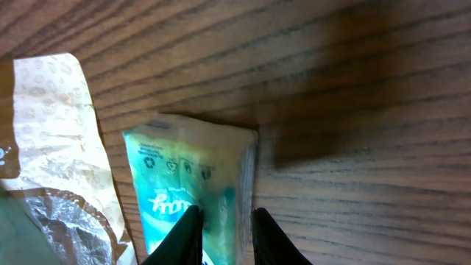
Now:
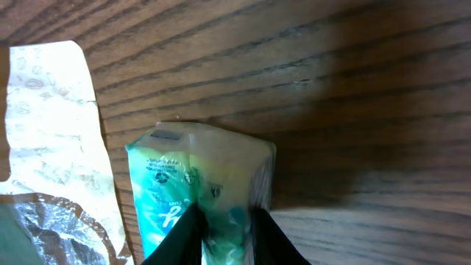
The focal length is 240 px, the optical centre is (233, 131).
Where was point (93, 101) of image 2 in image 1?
[90, 105]
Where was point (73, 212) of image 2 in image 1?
[77, 203]
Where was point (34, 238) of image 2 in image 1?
[43, 228]
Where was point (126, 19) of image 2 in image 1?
[116, 34]
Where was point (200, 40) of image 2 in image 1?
[178, 51]
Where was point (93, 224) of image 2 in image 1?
[96, 214]
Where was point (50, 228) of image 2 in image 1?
[57, 218]
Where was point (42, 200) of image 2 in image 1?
[49, 194]
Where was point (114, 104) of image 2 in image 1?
[109, 107]
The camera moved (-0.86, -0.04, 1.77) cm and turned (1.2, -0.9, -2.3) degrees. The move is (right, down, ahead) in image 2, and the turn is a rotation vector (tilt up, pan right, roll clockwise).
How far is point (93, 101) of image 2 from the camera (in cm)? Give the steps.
Match in image 1: (90, 105)
Lens distortion: small
Corrected for the turn = (90, 105) rotated by (-1.2, 0.9, 2.3) degrees = (96, 105)
Disparity in y = 105 − 101 = 4 px, too small to triangulate
Estimated depth ≈ 11.4 cm
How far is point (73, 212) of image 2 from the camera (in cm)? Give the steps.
Match in image 1: (77, 203)
Lens distortion: small
Corrected for the turn = (77, 203) rotated by (-1.2, 0.9, 2.3) degrees = (79, 202)
Disparity in y = 202 − 212 = -10 px
Pixels from centre = 202 − 131 = 71 px
Depth = (focal length × move down − pixels from centre × move ahead) ÷ disparity = (240 × (-0.04) − 71 × 1.77) ÷ (-10) = (-9.6 − 125.67) ÷ (-10) = -135.27 ÷ (-10) = 13.5 cm
